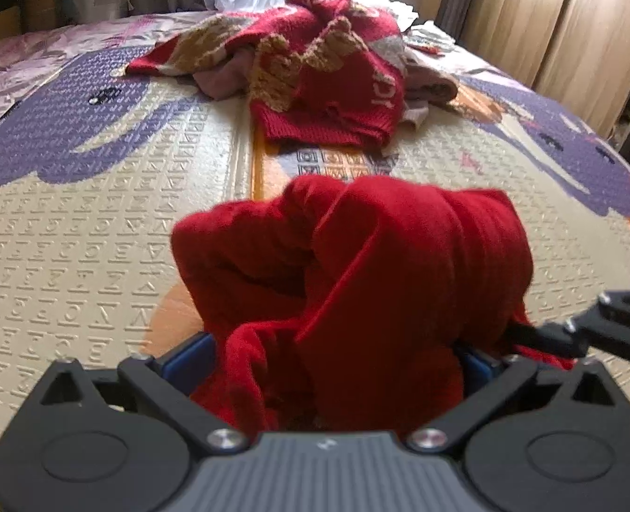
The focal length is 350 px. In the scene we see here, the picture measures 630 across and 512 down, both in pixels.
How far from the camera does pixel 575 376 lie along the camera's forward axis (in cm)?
7.3

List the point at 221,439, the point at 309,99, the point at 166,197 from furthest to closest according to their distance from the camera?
the point at 309,99 > the point at 166,197 > the point at 221,439

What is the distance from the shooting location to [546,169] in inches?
15.66

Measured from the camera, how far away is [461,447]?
6.1cm

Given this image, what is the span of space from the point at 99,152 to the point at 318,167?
0.732 ft

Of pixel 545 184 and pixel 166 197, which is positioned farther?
pixel 545 184

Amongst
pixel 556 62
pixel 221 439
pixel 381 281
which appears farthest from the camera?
pixel 556 62

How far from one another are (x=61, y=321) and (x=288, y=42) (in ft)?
1.27

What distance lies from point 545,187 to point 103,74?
66.4 cm

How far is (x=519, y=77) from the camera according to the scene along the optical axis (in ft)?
4.02

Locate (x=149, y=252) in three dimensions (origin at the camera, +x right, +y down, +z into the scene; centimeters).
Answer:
(-11.4, -0.2, 22.3)

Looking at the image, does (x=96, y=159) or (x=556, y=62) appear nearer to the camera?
(x=96, y=159)

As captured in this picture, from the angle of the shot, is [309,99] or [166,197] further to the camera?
[309,99]

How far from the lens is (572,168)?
0.42 metres

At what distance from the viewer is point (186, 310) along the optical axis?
7.82 inches

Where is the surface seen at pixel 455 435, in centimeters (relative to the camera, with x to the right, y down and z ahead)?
(2.9, 3.8, 6.1)

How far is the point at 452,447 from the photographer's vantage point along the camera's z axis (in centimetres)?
5.9

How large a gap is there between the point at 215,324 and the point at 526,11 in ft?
5.82

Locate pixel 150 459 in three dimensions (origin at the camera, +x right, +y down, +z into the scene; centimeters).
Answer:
(-3.1, 3.8, 5.2)

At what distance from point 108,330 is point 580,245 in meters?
0.43

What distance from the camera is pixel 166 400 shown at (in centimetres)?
7.3

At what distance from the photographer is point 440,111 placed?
1.519 feet

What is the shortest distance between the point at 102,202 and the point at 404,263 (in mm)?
249
